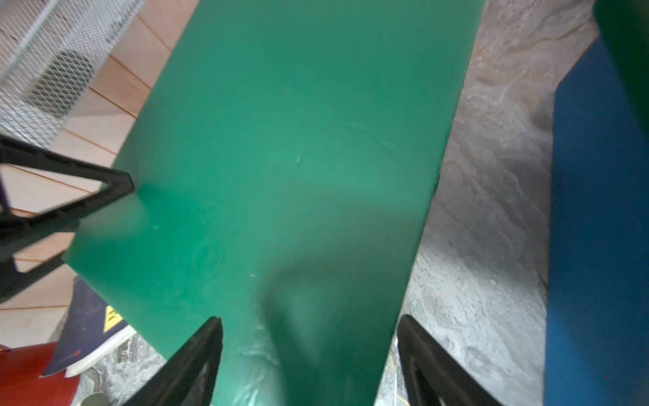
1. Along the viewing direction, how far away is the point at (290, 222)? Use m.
About 0.122 m.
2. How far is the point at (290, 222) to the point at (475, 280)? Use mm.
Roughly 168 mm.
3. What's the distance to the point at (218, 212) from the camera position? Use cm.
13.8 cm or so.
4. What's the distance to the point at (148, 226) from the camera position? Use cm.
Estimated at 15.2 cm.
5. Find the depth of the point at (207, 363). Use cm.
Somewhere near 8.1 cm.
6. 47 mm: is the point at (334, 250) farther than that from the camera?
Yep
